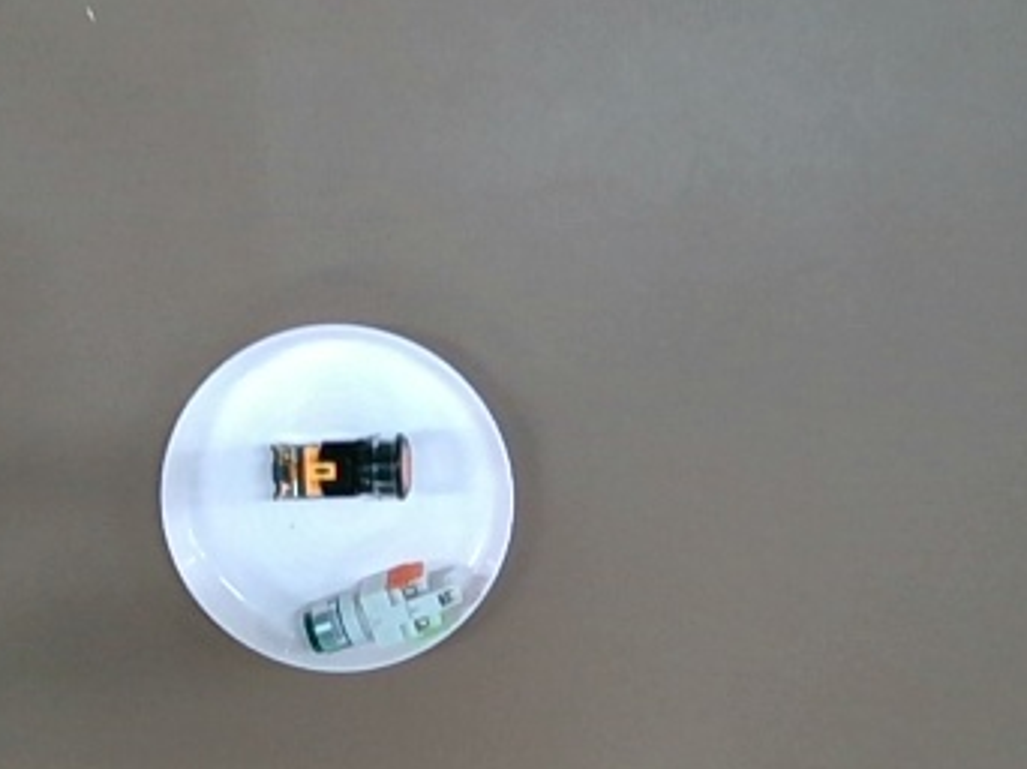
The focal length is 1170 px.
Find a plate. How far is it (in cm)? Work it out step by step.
Location: (253, 557)
Opposite edges: (163, 498), (511, 498)
Span in the image = 511 - 163 = 348 px
Actual span ≈ 18.3 cm
Distance = focal length * actual span / span in the image = 1170 * 18.3 / 348 = 61.5 cm
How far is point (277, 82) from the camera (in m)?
0.595
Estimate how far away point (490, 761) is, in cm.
64.3
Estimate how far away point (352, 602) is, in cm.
60.5
